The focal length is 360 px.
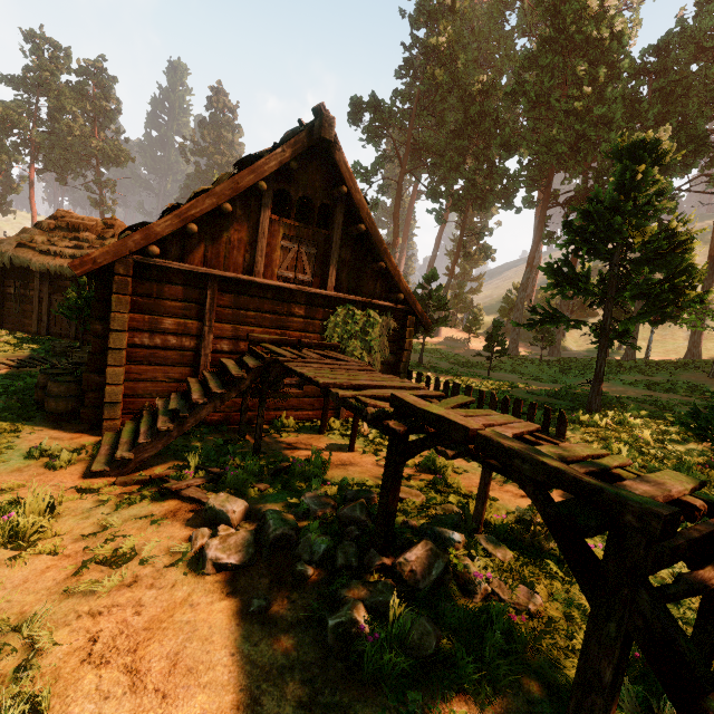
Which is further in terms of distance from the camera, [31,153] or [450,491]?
[31,153]

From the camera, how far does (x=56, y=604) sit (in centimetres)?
314

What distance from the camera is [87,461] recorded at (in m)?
6.23

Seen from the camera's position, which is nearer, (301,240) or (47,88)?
(301,240)

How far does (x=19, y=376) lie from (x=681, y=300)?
18.7 meters

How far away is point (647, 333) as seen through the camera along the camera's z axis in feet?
136

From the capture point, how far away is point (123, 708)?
93.4 inches

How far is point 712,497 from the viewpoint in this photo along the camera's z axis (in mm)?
7133

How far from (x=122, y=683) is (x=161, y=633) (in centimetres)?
38

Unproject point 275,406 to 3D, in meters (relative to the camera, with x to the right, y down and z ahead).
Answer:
(-2.20, 1.33, 9.58)

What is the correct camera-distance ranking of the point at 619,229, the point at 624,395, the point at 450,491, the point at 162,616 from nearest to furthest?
the point at 162,616 → the point at 450,491 → the point at 619,229 → the point at 624,395

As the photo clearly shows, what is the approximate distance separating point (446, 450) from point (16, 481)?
20.1 feet

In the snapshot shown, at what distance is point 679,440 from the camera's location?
31.2 feet

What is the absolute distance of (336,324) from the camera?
1009 cm

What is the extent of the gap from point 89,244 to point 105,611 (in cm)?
2037

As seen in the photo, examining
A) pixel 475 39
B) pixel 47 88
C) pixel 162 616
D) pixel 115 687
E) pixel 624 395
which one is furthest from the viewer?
pixel 47 88

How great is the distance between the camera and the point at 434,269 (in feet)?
76.1

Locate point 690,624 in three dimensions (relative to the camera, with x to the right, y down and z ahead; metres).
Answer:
(3.23, 2.59, 3.46)

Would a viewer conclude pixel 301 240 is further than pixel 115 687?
Yes

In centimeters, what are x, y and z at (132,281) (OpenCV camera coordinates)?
(-467, -156, 741)

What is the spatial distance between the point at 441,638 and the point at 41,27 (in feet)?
277

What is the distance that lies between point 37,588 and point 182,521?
134 cm

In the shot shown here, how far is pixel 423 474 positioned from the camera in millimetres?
6809
